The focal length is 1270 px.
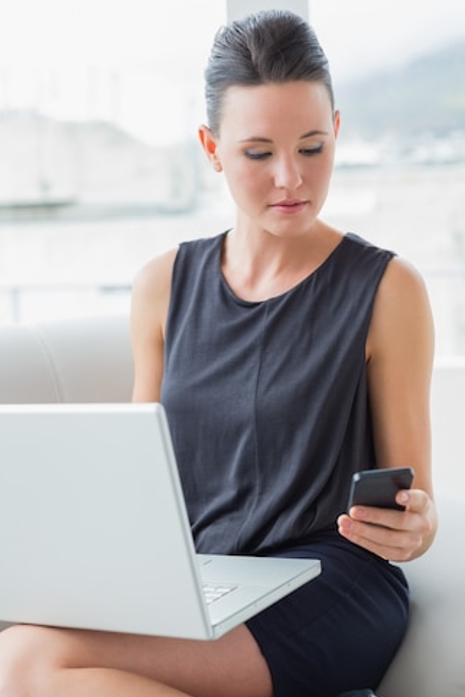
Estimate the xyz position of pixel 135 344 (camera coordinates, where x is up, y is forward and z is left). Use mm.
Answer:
(7, 2132, 163)

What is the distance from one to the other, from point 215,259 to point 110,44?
5.09 feet

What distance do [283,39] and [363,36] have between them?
5.12 ft

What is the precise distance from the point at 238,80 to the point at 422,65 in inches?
68.9

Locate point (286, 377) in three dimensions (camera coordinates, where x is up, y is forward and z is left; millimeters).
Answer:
(-43, 1893, -81)

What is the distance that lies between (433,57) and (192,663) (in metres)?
2.30

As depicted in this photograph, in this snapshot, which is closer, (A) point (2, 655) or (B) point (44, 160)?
(A) point (2, 655)

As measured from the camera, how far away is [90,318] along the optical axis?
245cm

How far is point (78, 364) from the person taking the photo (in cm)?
232

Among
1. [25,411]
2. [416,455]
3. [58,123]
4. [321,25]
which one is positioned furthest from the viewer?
[58,123]

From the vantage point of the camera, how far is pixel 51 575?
4.82 ft

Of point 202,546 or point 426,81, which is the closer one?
point 202,546

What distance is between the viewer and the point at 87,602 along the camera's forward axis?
1478 mm

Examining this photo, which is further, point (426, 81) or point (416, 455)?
point (426, 81)

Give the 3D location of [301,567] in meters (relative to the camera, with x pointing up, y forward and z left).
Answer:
(-0.29, 1.65, -0.09)

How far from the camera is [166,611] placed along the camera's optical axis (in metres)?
1.40

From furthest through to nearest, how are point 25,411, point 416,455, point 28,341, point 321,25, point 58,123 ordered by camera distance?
1. point 58,123
2. point 321,25
3. point 28,341
4. point 416,455
5. point 25,411

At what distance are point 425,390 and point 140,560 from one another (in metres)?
0.63

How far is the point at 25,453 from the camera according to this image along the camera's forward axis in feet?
4.56

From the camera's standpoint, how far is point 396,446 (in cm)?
185

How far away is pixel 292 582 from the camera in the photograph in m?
1.60

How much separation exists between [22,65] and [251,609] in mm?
2544

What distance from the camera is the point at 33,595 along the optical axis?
1.51 m
